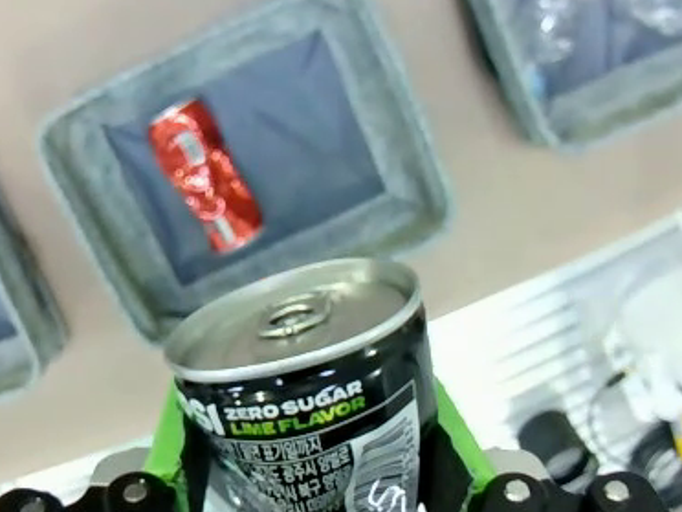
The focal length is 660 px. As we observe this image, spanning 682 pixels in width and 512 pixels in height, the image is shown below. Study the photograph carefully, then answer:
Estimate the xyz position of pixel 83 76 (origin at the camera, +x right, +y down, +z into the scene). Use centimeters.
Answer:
(-22.1, -15.6, 53.9)

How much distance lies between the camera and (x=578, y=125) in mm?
572

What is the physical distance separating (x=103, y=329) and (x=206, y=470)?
529 mm

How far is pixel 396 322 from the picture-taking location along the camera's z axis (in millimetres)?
111

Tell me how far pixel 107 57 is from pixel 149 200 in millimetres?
131

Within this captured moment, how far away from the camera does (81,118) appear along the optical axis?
0.531 m

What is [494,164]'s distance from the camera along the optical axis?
1.966 ft

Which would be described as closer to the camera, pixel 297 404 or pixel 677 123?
pixel 297 404

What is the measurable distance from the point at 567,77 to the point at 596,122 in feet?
0.158

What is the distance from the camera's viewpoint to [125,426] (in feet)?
2.102

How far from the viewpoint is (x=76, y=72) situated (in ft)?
1.760

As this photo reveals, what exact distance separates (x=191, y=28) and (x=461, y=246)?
0.311 m

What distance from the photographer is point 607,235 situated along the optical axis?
0.633m

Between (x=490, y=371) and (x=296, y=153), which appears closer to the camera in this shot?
(x=296, y=153)

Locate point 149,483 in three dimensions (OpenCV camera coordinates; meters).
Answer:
(-0.030, 0.037, 0.102)

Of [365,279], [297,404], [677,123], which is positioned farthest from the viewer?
[677,123]

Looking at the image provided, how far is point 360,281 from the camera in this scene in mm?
128

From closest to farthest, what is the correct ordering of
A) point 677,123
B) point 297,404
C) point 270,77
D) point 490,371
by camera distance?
point 297,404 → point 270,77 → point 677,123 → point 490,371

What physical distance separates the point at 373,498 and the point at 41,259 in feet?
1.798

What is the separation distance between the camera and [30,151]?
1.811 ft

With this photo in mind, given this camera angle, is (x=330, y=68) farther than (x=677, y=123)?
No

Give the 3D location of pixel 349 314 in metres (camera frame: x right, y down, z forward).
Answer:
(0.002, 0.010, 0.116)

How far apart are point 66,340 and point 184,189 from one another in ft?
0.667
